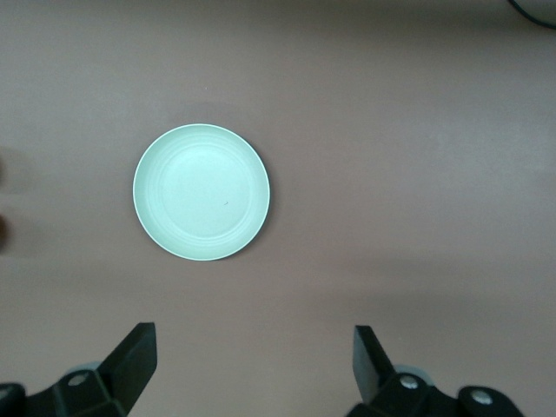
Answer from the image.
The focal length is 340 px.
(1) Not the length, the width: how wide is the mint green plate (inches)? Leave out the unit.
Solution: 8.9
